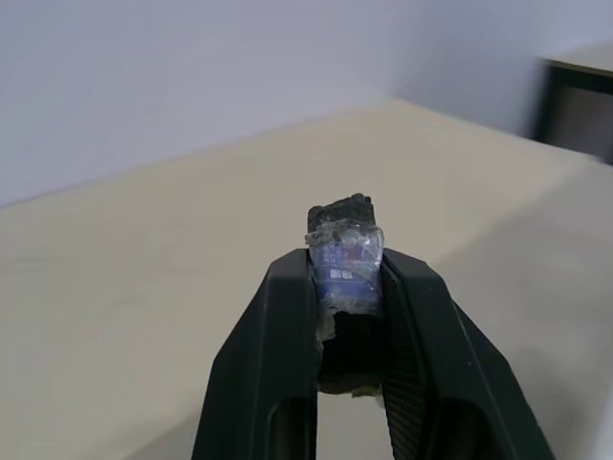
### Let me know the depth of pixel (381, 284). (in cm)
8.1 centimetres

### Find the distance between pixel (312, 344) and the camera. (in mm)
64 millimetres

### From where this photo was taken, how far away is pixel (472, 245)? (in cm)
43.5 centimetres

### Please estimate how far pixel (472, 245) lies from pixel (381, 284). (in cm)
38.3 centimetres

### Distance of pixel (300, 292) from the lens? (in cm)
7.1 centimetres

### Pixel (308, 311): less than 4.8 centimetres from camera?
No

